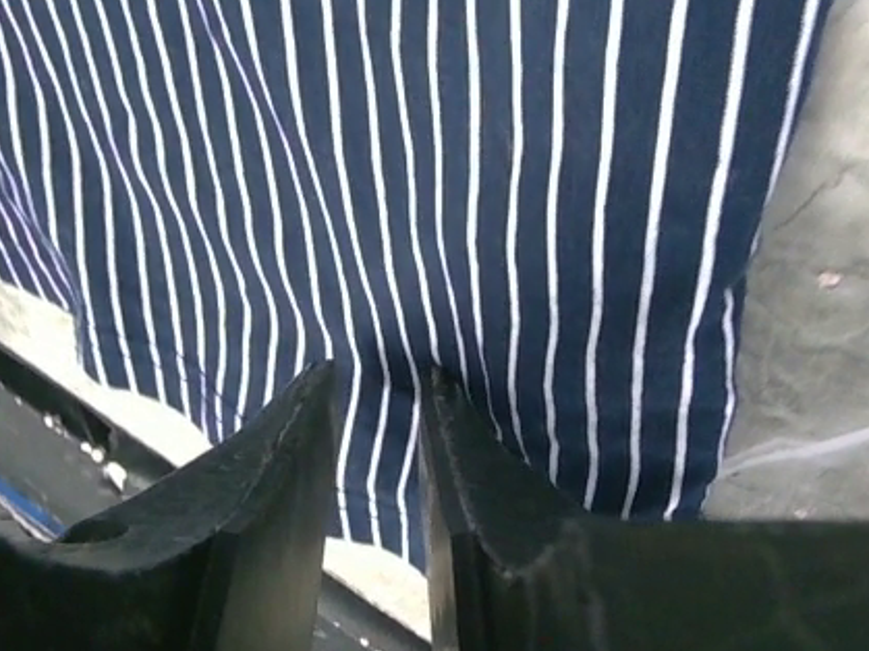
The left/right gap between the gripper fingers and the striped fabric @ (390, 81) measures 0.3 cm to the right.
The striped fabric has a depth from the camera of 12.1 cm.
